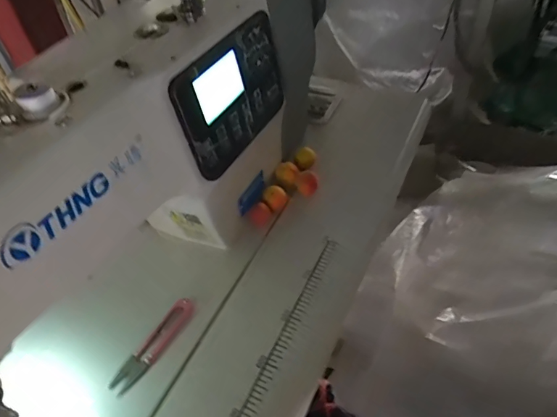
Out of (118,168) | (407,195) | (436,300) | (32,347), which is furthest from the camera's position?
(407,195)

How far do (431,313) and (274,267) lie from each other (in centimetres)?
41.9

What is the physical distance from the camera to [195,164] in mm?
381

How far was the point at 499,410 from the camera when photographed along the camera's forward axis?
65.7cm

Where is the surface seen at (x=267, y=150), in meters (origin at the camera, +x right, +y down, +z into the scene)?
(-0.013, -0.067, 0.517)

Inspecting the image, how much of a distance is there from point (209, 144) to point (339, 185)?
558mm

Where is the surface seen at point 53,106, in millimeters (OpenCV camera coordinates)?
(-152, -69, 300)

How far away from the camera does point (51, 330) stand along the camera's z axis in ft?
1.515

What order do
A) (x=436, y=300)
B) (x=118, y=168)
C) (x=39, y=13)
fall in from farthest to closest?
(x=39, y=13) → (x=436, y=300) → (x=118, y=168)

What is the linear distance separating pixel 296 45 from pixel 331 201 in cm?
46.9

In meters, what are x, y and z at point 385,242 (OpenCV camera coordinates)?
(0.236, 0.074, 0.977)

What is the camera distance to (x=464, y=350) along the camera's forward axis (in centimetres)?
68.2

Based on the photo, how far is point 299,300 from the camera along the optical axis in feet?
1.430

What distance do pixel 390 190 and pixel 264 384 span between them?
0.605 m

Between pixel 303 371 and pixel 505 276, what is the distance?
20.78 inches

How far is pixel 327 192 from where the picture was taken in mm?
925

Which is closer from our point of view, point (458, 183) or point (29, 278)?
point (29, 278)

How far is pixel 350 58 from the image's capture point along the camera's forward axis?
161.0 cm

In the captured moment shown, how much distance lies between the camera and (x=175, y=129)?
35.4 centimetres

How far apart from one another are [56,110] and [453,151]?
3.599ft

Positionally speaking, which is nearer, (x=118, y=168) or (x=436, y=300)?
(x=118, y=168)

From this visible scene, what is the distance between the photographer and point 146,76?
1.082 feet

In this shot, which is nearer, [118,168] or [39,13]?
[118,168]
